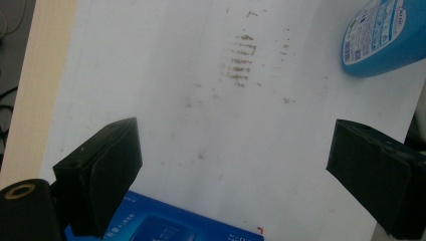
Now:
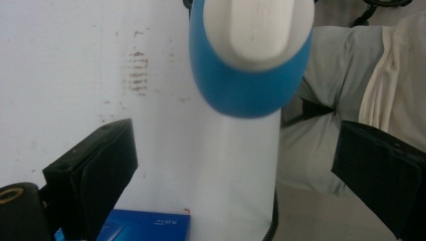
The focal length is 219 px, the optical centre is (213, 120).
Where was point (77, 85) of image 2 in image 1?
[170, 60]
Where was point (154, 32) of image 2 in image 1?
[271, 16]
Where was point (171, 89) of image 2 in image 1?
[275, 86]
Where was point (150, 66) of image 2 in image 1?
[257, 54]
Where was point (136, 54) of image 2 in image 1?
[244, 38]
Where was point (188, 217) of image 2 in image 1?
[262, 238]
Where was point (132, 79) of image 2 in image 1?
[232, 65]
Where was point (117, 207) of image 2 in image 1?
[181, 206]
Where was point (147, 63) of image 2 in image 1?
[254, 50]
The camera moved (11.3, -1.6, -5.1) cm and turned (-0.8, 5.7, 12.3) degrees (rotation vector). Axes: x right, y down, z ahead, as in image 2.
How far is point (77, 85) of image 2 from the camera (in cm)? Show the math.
Match in image 1: (170, 60)
Lens distortion: small
With the camera's turn undone = (170, 60) rotated by (0.8, -5.7, -12.3) degrees = (134, 68)
Shift in x = 134 - 77 = 57 px
Pixels from centre = 134 - 213 = -79 px
Depth = (focal length · move right - pixels from centre · move ahead) / shift = (219 · 11.3 - (-79) · (-5.1)) / 57 = (2474.7 - 402.9) / 57 = 2071.8 / 57 = 36.3 cm
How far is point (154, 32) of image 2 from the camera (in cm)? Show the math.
Match in image 1: (271, 16)
Lens distortion: small
With the camera's turn undone = (271, 16) rotated by (0.8, -5.7, -12.3) degrees = (225, 6)
Shift in x = 225 - 154 = 71 px
Pixels from centre = 225 - 213 = 12 px
Depth = (focal length · move right - pixels from centre · move ahead) / shift = (219 · 11.3 - 12 · (-5.1)) / 71 = (2474.7 - (-61.2)) / 71 = 2535.9 / 71 = 35.7 cm
